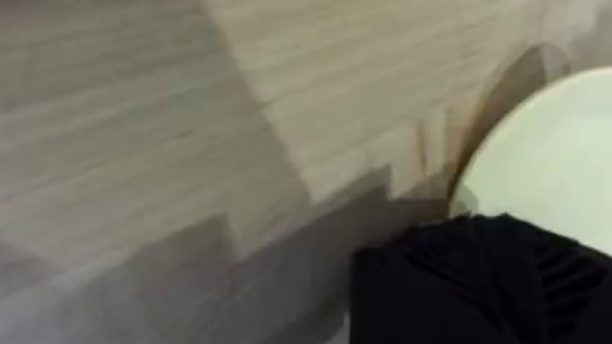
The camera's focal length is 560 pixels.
pixel [581, 74] camera depth: 7.4 inches
depth reading for pixel [467, 34]: 6.8 inches
pixel [412, 204] camera depth: 7.2 inches
pixel [412, 204] / pixel [211, 188] distance: 3.3 inches
